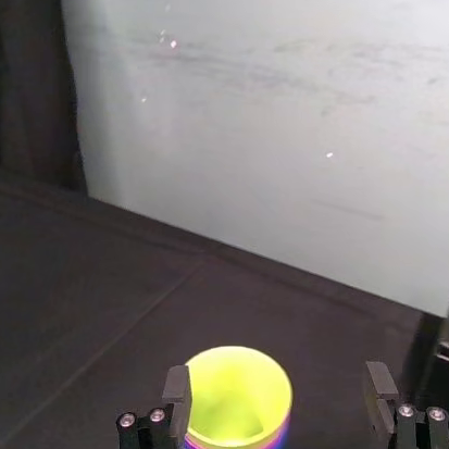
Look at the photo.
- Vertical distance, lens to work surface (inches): 12
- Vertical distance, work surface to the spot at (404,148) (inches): 3
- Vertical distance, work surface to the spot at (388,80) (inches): 7
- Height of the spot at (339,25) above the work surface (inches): 9
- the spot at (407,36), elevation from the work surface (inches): 9
